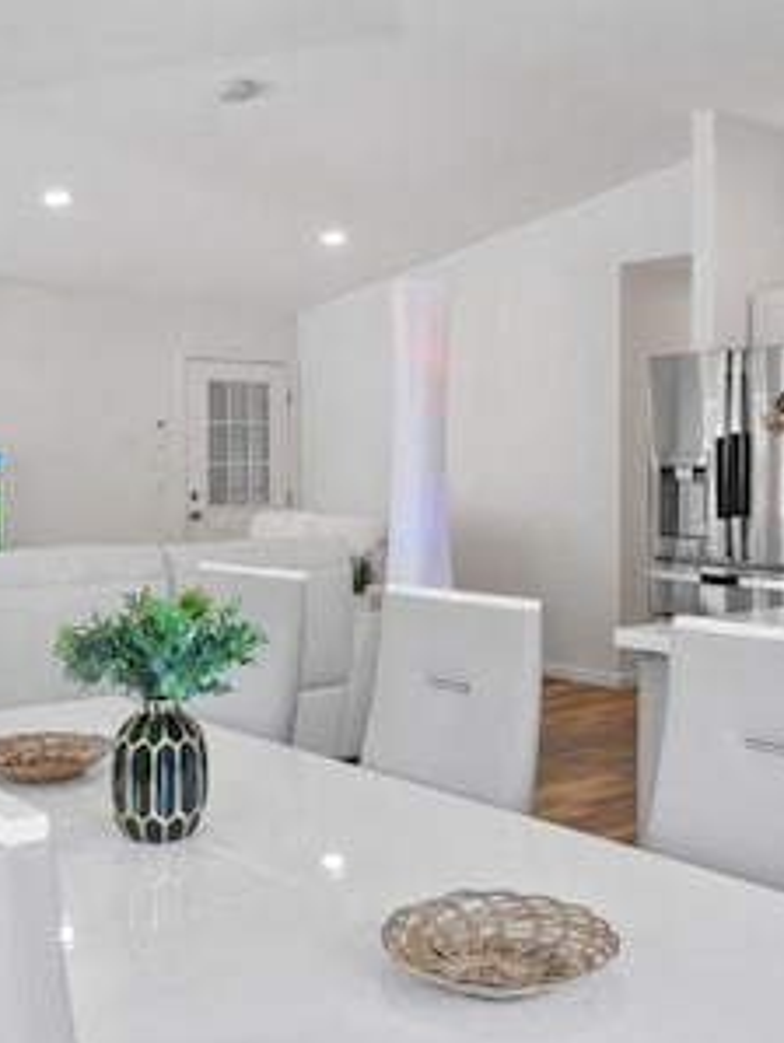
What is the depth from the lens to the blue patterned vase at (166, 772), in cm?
171.9
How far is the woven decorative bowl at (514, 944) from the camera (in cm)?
130.4
